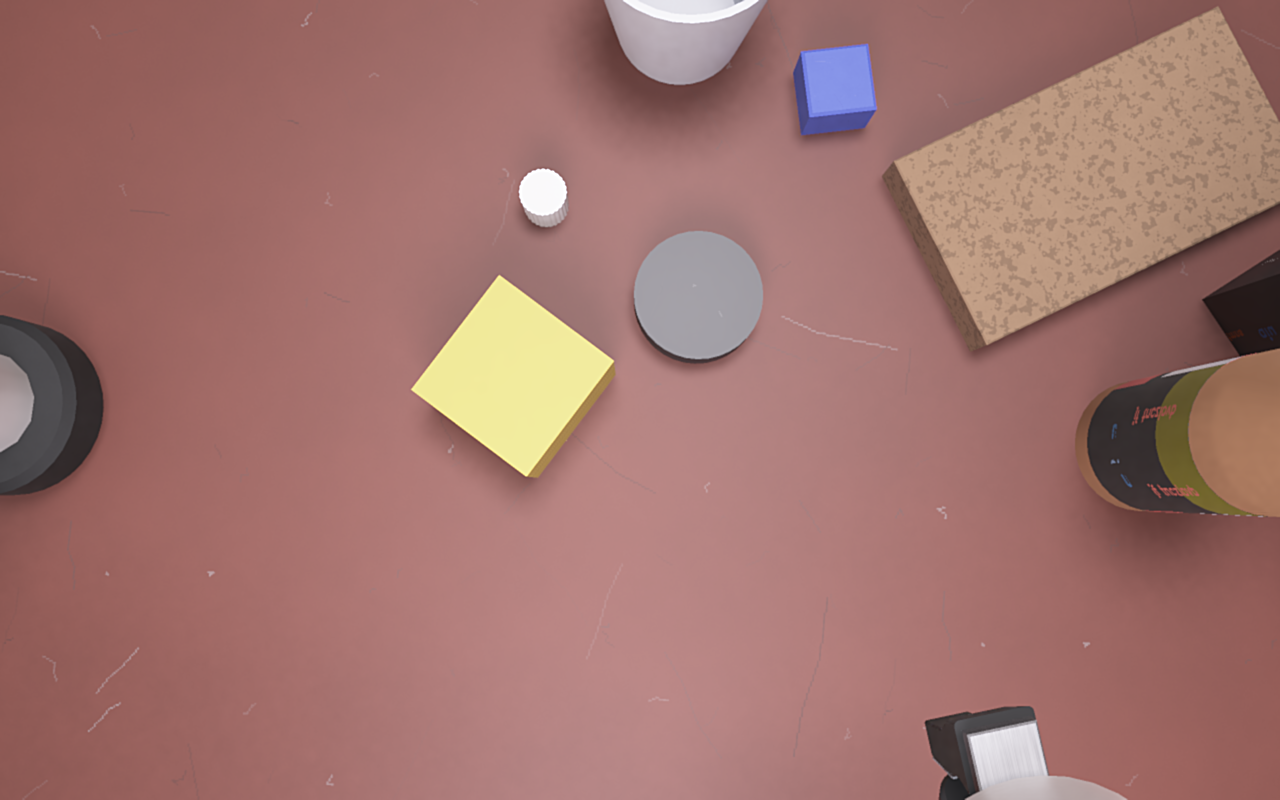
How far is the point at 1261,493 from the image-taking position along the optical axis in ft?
1.360

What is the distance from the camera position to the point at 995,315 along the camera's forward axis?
530 millimetres

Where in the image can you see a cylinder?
(697, 297)

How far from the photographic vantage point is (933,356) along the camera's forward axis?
1.826 feet

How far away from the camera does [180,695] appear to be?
54.3cm

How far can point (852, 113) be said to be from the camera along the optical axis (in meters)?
0.537

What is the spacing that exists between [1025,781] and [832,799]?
29.1 cm

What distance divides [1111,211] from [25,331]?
476 mm

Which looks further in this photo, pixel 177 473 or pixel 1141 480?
pixel 177 473

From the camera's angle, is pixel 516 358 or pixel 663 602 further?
pixel 663 602

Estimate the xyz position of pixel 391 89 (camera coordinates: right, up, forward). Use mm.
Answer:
(-116, 145, 564)

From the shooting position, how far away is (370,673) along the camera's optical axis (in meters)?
0.545

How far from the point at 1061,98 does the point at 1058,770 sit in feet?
0.985

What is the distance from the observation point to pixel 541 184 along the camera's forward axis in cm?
53.7

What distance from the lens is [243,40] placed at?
566 mm

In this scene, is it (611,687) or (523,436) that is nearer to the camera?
(523,436)

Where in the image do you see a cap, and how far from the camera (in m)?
[544, 197], 0.536 m

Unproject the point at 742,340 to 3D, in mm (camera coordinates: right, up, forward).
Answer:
(45, 26, 536)

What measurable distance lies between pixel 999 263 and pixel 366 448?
0.295m
